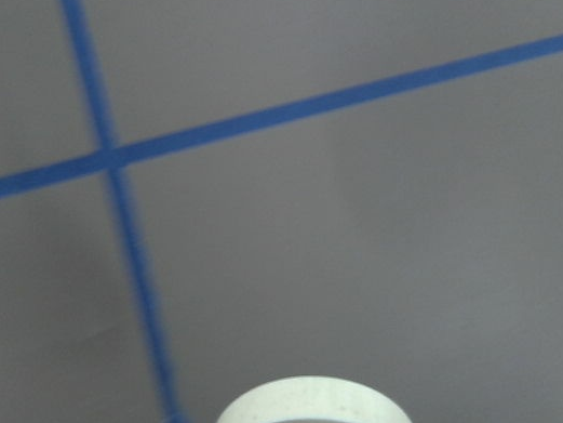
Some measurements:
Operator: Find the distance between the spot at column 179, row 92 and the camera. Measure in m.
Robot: Roughly 0.272 m from the viewpoint.
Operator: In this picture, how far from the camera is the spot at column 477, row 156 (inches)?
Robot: Roughly 12.1 in.
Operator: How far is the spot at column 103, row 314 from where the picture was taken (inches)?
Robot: 10.3 in or so.
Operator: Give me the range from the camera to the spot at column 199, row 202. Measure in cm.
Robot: Estimated at 27.3 cm.
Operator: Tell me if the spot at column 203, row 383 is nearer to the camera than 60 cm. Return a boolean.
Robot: True
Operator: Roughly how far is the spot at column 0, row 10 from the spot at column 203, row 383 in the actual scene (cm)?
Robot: That's roughly 22.1 cm.
